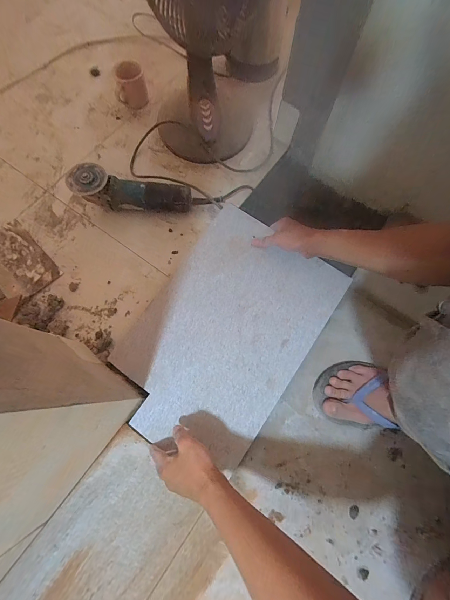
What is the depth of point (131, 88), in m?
0.695
